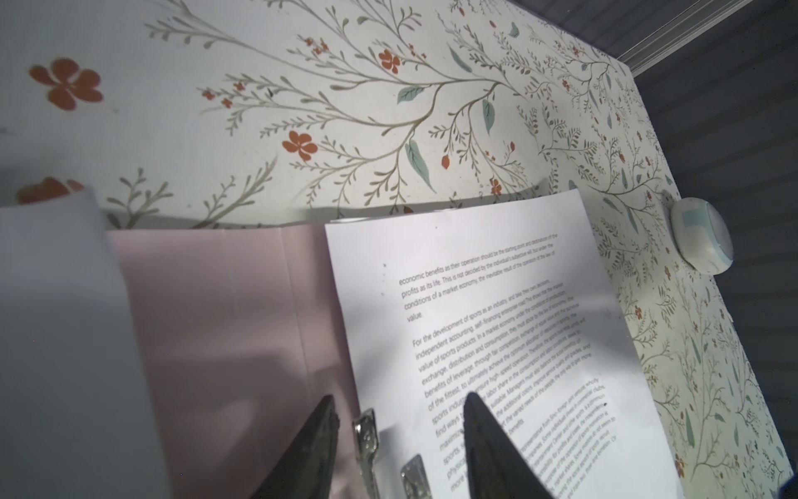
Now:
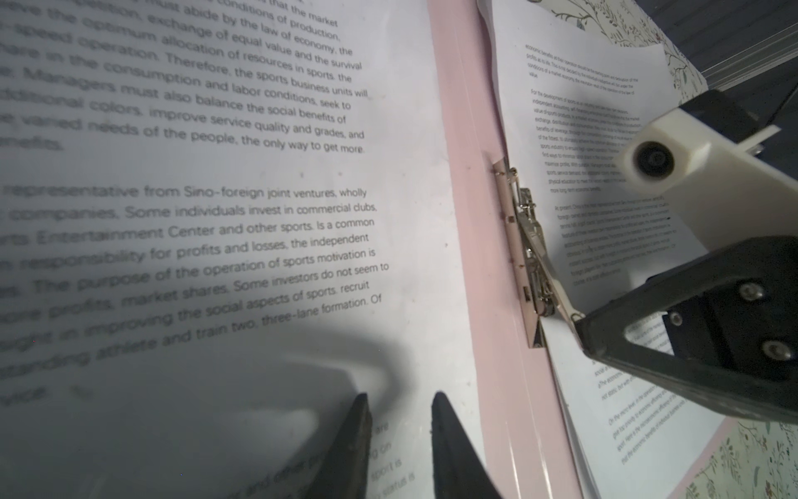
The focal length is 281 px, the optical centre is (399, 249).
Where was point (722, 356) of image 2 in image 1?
out of view
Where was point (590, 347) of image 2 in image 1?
moved
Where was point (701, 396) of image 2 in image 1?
out of view
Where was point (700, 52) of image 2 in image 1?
[618, 38]
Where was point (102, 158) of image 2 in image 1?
out of view
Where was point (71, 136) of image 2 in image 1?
out of view
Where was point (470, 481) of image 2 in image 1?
on the gripper
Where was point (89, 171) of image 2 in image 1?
out of view
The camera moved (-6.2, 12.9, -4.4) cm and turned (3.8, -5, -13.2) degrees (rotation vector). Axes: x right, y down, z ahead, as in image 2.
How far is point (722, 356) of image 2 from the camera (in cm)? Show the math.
Same point in image 1: out of view, so can't triangulate
Depth ≈ 12.4 cm
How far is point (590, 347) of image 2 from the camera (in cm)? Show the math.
Same point in image 1: it moved, so can't triangulate
Depth ≈ 12.3 cm
